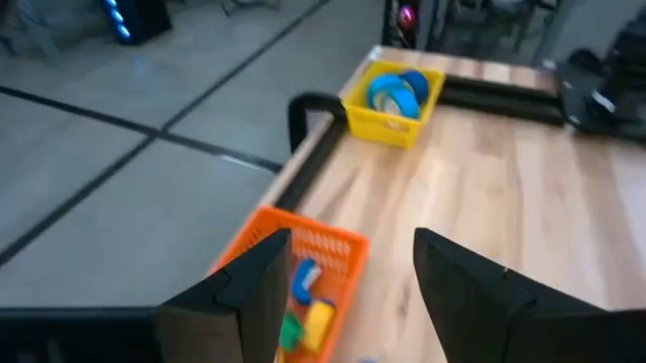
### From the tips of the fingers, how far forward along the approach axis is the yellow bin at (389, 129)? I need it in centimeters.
Roughly 34.9 centimeters.

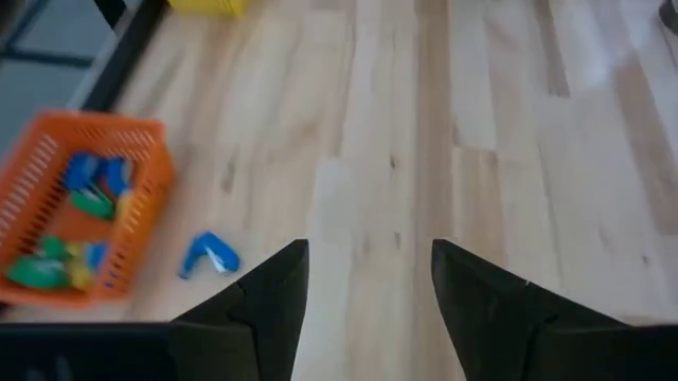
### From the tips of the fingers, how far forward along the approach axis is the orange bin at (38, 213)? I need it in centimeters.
Roughly 16.8 centimeters.

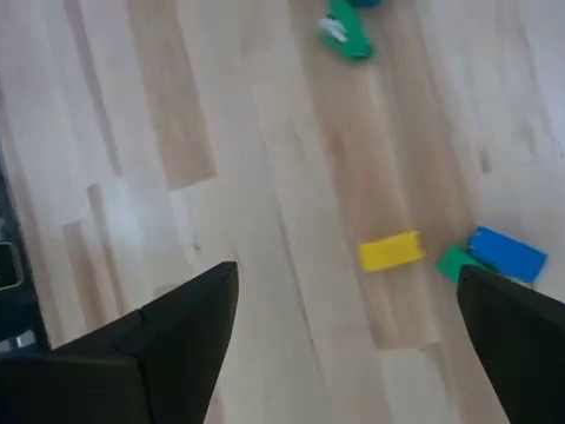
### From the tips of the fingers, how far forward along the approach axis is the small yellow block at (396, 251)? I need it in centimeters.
Roughly 11.4 centimeters.

